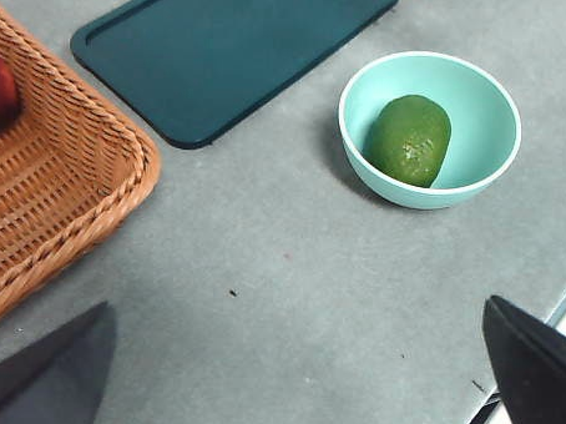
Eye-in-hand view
- If you measured from the camera, would the flat dark tray at [236, 26] or the basket at [13, 203] be closer? Format: JSON
- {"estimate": "basket"}
- Estimate the real-world distance between the basket at [13, 203] and the flat dark tray at [236, 26]. (Unit: cm) Format: JSON
- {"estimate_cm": 23.0}
- What's the range from the camera to the avocado at [408, 140] in cm? Format: JSON
- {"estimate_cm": 37.2}
- What's the depth of the spot at [508, 407] in this frame in cm? Format: JSON
- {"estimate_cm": 11.2}
